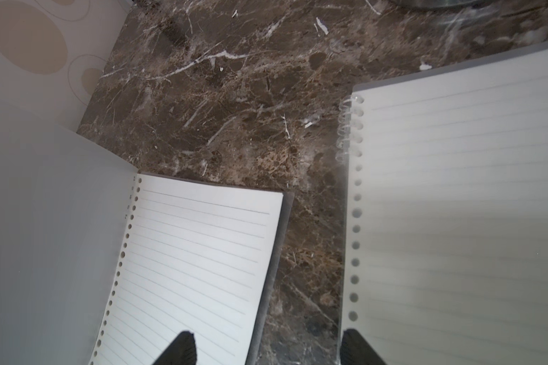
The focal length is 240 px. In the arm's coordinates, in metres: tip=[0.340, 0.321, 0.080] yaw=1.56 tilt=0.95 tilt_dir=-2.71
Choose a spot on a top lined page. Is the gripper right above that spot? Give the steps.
Top lined page: pixel (477, 259)
Spot straight below the gripper: (322, 329)
Gap right in the image: about 0.084 m
Gap up in the image: about 0.034 m
Image right, in the arm's axes = (cos(yaw), sin(yaw)) = (cos(1.56), sin(1.56)) = (0.011, 1.000)
Image up, in the arm's axes = (-sin(yaw), cos(yaw)) = (-1.000, 0.011)
Move = gap right * image right + gap up * image up = 0.084 * (0.011, 1.000) + 0.034 * (-1.000, 0.011) = (-0.033, 0.084) m
Goal = tip + move = (0.340, 0.321) + (-0.033, 0.084) = (0.307, 0.405) m
Distance to move = sqrt((-0.033)^2 + 0.084^2) = 0.090 m
Lined up (within 0.02 m)? 0.090 >= 0.02, so no
